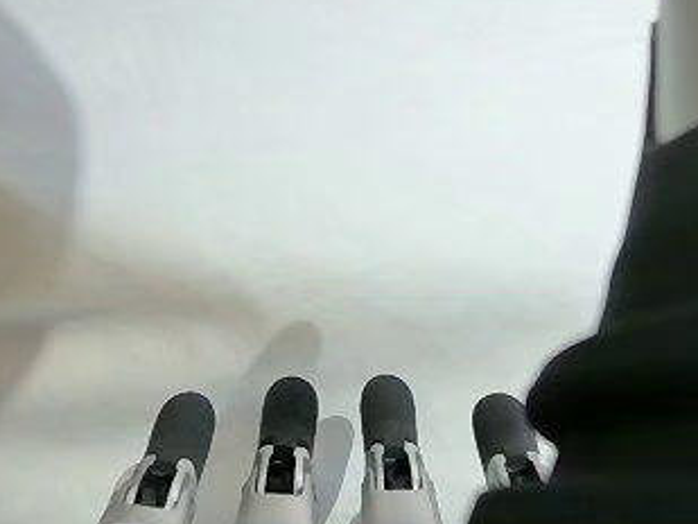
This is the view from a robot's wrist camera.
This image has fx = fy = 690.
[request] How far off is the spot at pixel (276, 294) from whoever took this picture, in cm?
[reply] Approx. 18.0 cm.
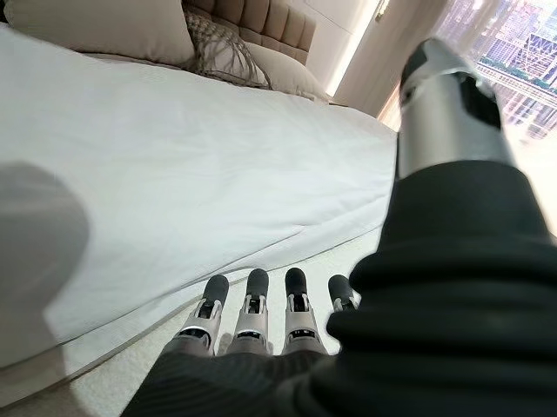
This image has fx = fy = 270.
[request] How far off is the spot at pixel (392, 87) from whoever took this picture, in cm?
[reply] Approx. 241.0 cm.
